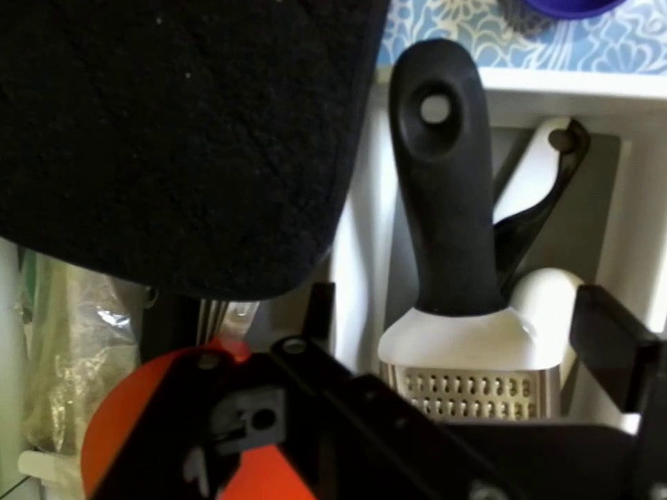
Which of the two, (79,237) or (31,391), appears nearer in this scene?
(79,237)

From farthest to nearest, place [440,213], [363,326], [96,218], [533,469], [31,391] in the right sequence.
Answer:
[31,391] > [363,326] > [96,218] > [440,213] > [533,469]

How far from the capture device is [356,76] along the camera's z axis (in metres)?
0.146

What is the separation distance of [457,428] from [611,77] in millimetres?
111

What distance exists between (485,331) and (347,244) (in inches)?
2.31

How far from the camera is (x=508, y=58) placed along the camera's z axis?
18.8 centimetres

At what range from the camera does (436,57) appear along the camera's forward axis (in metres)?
0.129

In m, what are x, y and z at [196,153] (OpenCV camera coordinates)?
(-0.041, -0.029, 0.157)

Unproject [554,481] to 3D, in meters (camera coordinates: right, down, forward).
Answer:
(0.036, 0.037, 0.081)

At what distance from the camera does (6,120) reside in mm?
178

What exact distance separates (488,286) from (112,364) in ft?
0.549

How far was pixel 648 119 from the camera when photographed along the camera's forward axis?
0.515 feet

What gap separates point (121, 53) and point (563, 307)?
0.174 meters

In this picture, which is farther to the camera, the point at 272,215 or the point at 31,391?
the point at 31,391

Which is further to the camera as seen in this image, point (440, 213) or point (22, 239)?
point (22, 239)

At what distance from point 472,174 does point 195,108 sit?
0.275 feet

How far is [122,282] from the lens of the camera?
22.7 cm

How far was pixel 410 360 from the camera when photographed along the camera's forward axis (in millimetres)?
165

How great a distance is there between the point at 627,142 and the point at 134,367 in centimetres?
22.0

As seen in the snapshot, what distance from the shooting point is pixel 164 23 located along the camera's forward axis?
0.156 meters

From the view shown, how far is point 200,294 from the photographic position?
17.0cm

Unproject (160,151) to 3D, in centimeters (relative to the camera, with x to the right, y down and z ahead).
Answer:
(-5.3, -3.0, 16.0)

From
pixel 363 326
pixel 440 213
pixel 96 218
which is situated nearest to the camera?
pixel 440 213
